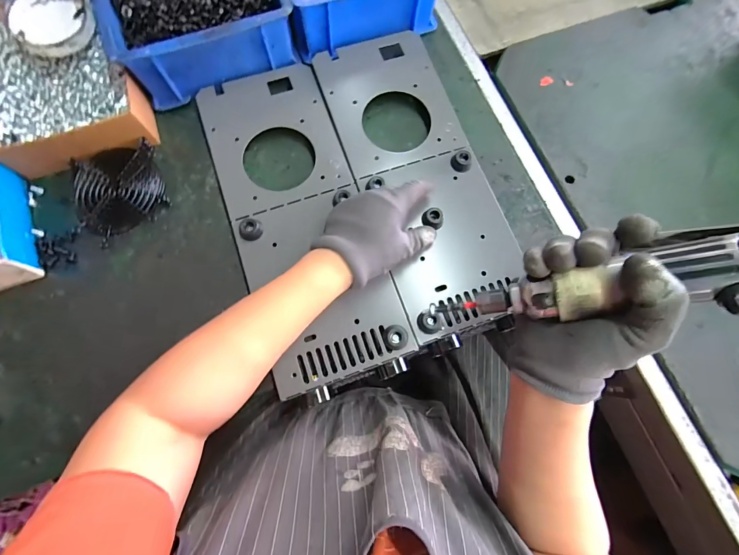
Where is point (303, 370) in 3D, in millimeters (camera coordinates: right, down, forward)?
(-67, 95, 346)

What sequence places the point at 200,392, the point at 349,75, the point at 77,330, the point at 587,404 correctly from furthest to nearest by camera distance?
the point at 349,75 > the point at 77,330 > the point at 200,392 > the point at 587,404

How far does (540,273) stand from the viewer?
0.231m

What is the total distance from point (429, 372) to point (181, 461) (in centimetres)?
35.5

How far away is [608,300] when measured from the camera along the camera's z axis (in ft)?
0.704

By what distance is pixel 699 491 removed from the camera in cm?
34.9

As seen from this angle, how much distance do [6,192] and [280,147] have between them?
298 millimetres

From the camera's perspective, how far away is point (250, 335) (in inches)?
11.24

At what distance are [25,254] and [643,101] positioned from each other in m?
0.762

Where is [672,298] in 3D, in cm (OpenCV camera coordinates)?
(16.6, 1.2, 18.5)

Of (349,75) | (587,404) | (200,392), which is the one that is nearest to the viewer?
(587,404)

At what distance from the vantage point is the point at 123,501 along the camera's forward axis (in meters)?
0.198

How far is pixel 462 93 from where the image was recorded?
1.497 feet

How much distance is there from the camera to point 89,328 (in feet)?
1.200

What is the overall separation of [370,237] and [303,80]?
0.262m

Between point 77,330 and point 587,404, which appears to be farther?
point 77,330

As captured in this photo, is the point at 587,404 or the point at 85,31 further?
the point at 85,31

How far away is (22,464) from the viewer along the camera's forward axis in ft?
1.082

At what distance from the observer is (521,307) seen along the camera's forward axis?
0.244 metres

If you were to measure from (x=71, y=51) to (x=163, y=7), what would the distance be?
4.81 inches

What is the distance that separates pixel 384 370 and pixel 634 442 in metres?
0.330

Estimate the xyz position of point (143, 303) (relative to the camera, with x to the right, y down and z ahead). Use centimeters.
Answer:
(-25.4, 2.9, 37.9)

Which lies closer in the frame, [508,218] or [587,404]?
[587,404]
